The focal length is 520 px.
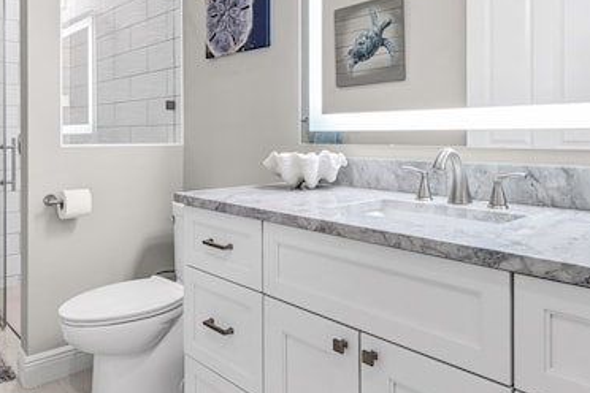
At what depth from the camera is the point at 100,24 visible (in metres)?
2.55

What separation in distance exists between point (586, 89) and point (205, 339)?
124cm

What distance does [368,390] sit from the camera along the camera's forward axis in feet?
3.67

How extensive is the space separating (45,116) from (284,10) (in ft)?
3.59

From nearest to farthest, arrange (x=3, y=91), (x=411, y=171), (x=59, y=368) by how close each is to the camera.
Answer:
(x=411, y=171) → (x=59, y=368) → (x=3, y=91)

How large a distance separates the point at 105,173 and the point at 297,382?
1.48 metres

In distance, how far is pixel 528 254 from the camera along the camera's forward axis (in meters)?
0.85

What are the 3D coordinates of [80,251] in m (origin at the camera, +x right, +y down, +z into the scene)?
(-0.96, 0.24, 2.28)

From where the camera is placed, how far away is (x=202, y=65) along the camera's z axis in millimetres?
2502

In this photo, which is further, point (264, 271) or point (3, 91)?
point (3, 91)

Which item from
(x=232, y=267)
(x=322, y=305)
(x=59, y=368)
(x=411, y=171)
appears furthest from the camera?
(x=59, y=368)

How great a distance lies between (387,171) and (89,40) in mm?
1628

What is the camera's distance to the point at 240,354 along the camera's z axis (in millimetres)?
1433

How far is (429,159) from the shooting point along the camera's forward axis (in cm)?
169

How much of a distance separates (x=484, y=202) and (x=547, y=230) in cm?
46

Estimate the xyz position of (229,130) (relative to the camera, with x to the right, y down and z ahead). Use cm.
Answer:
(-31, -30, 238)

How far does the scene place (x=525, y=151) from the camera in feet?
4.89

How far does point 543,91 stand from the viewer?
1.46 metres

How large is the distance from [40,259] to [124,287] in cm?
41

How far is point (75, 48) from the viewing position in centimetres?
233

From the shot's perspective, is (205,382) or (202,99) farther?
(202,99)

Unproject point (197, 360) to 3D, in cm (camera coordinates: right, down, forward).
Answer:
(-30, 49, 160)

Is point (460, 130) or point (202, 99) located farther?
point (202, 99)
